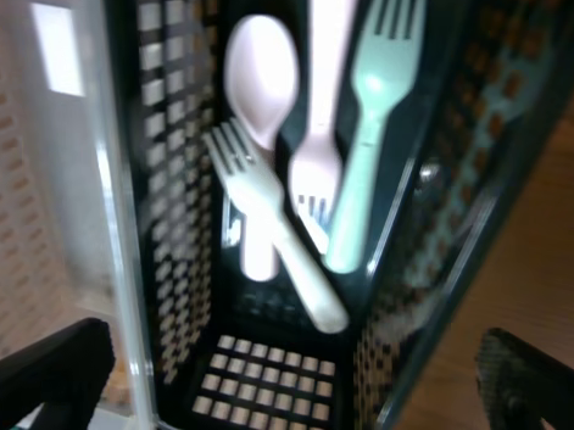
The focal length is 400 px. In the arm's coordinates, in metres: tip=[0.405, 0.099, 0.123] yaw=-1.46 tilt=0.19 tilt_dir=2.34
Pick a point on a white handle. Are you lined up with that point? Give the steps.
White handle: pixel (325, 310)
Going straight down, the gripper lands at: (329, 156)
Gap right in the image ~ 0.003 m
Gap up in the image ~ -0.109 m
Image right, in the arm's axes = (cos(yaw), sin(yaw)) = (cos(-1.46), sin(-1.46)) = (0.111, -0.994)
Image up, in the arm's axes = (-sin(yaw), cos(yaw)) = (0.994, 0.111)
Move = gap right * image right + gap up * image up = 0.003 * (0.111, -0.994) + (-0.109) * (0.994, 0.111) = (-0.108, -0.015) m
New position = tip + move = (0.405, 0.099) + (-0.108, -0.015) = (0.297, 0.084) m
Length of the move = sqrt((-0.108)**2 + (-0.015)**2) = 0.109 m
Lined up (within 0.02 m)? 0.109 >= 0.02, so no
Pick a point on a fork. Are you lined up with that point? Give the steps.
Fork: pixel (248, 178)
Going straight down, the gripper lands at: (329, 156)
Gap right in the image ~ -0.042 m
Gap up in the image ~ -0.014 m
Image right, in the arm's axes = (cos(yaw), sin(yaw)) = (cos(-1.46), sin(-1.46)) = (0.111, -0.994)
Image up, in the arm's axes = (-sin(yaw), cos(yaw)) = (0.994, 0.111)
Move = gap right * image right + gap up * image up = -0.042 * (0.111, -0.994) + (-0.014) * (0.994, 0.111) = (-0.019, 0.040) m
New position = tip + move = (0.405, 0.099) + (-0.019, 0.040) = (0.386, 0.139) m
Length of the move = sqrt((-0.019)**2 + 0.040**2) = 0.044 m
Lined up (within 0.02 m)? 0.044 >= 0.02, so no
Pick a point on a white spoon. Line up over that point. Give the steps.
White spoon: pixel (261, 62)
Going straight down, the gripper lands at: (329, 156)
Gap right in the image ~ -0.035 m
Gap up in the image ~ 0.042 m
Image right, in the arm's axes = (cos(yaw), sin(yaw)) = (cos(-1.46), sin(-1.46)) = (0.111, -0.994)
Image up, in the arm's axes = (-sin(yaw), cos(yaw)) = (0.994, 0.111)
Move = gap right * image right + gap up * image up = -0.035 * (0.111, -0.994) + 0.042 * (0.994, 0.111) = (0.038, 0.039) m
New position = tip + move = (0.405, 0.099) + (0.038, 0.039) = (0.443, 0.138) m
Length of the move = sqrt(0.038**2 + 0.039**2) = 0.054 m
Already lined up (within 0.02 m)? 0.054 >= 0.02, so no
